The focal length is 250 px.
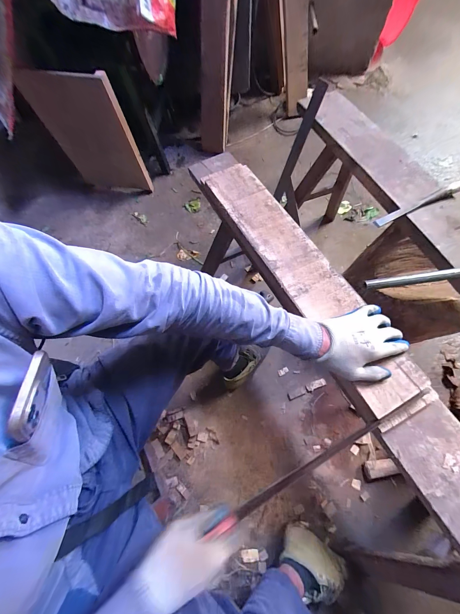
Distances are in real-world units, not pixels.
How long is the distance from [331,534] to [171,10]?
64.06 inches

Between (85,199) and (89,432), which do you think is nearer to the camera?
(89,432)

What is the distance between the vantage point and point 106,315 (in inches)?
10.98

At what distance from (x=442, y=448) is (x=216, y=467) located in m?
0.62

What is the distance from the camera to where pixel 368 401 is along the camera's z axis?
41.3cm

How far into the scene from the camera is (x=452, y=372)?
35.50 inches

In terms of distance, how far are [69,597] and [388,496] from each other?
84.8cm

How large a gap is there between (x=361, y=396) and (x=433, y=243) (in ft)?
1.38

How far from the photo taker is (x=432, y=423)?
43.1cm

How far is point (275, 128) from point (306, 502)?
5.809ft

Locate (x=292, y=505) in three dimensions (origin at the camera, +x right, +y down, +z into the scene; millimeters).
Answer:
(189, 602, 763)

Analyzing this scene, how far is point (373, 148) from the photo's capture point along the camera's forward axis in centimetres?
69.9

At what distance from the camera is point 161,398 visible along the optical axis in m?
0.52

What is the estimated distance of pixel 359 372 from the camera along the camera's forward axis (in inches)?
15.97

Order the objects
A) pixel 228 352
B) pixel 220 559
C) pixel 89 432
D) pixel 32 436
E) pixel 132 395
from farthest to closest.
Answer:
pixel 228 352 → pixel 132 395 → pixel 89 432 → pixel 220 559 → pixel 32 436

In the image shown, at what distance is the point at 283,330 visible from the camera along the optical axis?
15.09 inches

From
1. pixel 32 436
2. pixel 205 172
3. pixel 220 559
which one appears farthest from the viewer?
pixel 205 172

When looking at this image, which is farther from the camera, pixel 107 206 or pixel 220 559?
pixel 107 206

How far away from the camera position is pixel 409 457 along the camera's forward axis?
16.16 inches

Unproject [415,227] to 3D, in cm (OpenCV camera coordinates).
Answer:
(44.9, -19.2, 60.9)

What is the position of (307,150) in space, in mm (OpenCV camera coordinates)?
(388, -789, 1265)

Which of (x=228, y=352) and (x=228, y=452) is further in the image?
(x=228, y=452)

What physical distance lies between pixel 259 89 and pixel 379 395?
1768 mm
